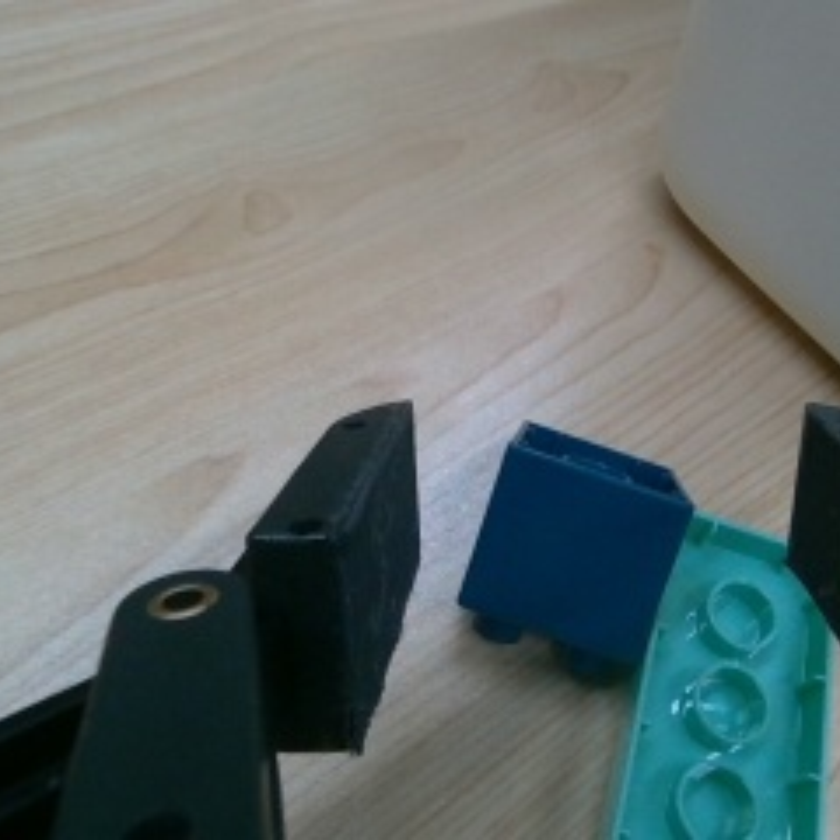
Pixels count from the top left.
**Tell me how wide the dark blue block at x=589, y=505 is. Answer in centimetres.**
About 3.0 centimetres across.

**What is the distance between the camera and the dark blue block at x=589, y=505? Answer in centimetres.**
Around 12.1 centimetres.

